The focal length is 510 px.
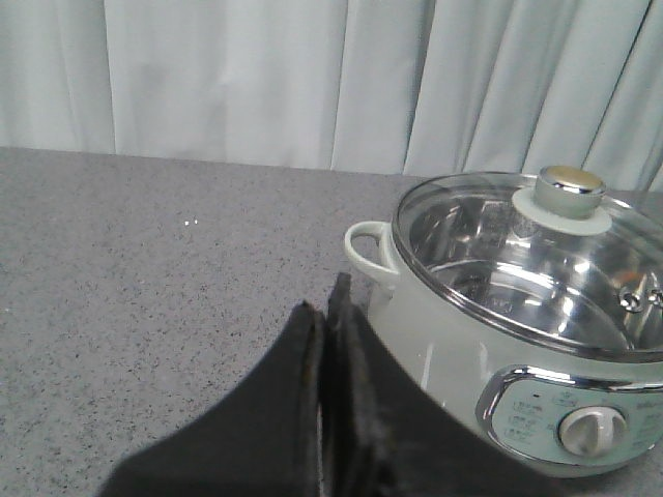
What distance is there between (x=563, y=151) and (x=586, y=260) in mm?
383

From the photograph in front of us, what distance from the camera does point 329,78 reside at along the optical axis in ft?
2.308

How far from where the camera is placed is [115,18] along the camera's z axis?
25.58 inches

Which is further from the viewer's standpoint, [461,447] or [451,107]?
[451,107]

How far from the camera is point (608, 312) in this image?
0.430 m

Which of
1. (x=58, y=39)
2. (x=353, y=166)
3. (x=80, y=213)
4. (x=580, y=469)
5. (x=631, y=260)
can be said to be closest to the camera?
(x=580, y=469)

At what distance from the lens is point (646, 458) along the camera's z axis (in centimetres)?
39.5

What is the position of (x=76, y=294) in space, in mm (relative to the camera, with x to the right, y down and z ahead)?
(-248, 67, 495)

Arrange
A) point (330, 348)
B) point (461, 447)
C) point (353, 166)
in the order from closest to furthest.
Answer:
point (461, 447) < point (330, 348) < point (353, 166)

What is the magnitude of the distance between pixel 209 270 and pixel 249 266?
0.042 metres

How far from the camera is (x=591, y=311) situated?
44.2 centimetres

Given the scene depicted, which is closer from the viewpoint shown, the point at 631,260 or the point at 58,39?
the point at 631,260

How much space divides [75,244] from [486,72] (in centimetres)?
57.5

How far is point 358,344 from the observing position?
98 mm

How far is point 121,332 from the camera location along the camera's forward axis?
45.9 centimetres

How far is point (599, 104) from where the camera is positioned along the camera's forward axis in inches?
29.49

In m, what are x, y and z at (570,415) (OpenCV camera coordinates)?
(0.141, 0.113, 0.305)

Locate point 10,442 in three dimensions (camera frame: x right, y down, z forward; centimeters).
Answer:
(-22.7, 15.3, 36.0)

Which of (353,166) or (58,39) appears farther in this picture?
(353,166)

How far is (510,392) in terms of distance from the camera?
12.34 inches

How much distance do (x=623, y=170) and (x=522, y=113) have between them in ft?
0.680

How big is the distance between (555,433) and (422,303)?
11.1 cm
